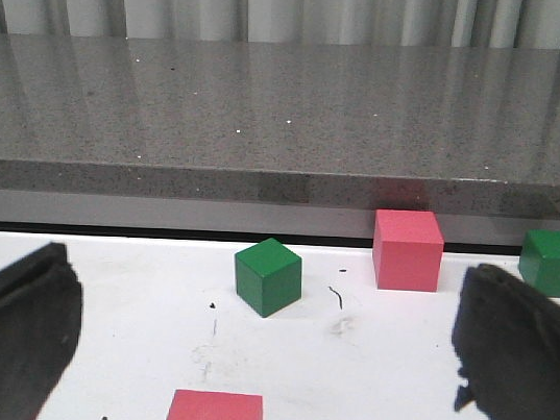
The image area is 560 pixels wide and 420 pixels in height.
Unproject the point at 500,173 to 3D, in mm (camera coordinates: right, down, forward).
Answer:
(237, -40, 552)

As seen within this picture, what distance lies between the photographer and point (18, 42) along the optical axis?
107.9 cm

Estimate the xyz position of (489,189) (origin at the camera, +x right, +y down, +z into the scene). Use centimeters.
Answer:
(22.1, -2.2, 54.1)

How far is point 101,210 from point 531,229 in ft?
1.593

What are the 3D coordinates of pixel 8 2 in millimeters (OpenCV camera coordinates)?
(-608, -466, 1127)

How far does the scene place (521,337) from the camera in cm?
8.1

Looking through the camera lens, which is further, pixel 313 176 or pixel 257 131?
pixel 257 131

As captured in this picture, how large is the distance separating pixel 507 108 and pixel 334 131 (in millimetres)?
274

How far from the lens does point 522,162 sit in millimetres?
578

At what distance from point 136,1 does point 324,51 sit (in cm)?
43.1

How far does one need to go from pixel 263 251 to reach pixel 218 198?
10.8cm

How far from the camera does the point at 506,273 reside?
88mm

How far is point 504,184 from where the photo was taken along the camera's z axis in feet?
1.763

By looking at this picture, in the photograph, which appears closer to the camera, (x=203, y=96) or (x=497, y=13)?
(x=203, y=96)

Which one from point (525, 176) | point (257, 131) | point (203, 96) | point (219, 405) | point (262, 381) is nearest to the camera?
point (219, 405)

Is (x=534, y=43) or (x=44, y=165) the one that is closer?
(x=44, y=165)

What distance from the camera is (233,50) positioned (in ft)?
3.414

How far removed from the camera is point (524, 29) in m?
1.090

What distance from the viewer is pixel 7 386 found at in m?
0.077

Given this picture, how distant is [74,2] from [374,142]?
0.830 m

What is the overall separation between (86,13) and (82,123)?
57.4cm

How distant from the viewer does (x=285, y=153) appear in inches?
23.41

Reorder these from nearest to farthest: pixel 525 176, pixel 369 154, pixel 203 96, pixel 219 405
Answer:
pixel 219 405, pixel 525 176, pixel 369 154, pixel 203 96
